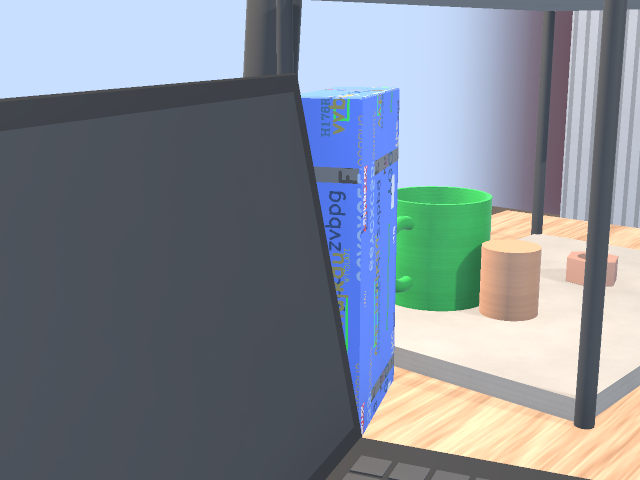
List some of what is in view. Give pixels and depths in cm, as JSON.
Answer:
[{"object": "mug", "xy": [440, 246], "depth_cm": 63.8}]

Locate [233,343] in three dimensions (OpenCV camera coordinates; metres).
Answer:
(-0.034, 0.041, 0.342)

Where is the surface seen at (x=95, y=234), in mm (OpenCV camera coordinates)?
(-70, -2, 272)

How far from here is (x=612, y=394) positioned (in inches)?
20.29

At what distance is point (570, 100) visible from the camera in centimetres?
122.2

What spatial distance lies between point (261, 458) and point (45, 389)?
12.8cm

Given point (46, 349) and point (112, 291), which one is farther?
point (112, 291)

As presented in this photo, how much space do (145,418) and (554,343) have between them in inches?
14.36

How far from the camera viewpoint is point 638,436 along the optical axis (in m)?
0.477

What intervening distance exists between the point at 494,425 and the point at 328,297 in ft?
0.446

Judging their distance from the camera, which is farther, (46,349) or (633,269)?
(633,269)

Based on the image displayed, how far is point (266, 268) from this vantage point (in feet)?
1.224

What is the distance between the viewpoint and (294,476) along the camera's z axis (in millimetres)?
377

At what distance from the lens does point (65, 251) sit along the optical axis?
0.259 metres

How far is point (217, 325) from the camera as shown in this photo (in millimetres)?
332

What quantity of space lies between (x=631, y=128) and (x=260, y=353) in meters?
0.949

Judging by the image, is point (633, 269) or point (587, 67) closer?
point (633, 269)

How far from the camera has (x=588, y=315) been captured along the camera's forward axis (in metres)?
0.472
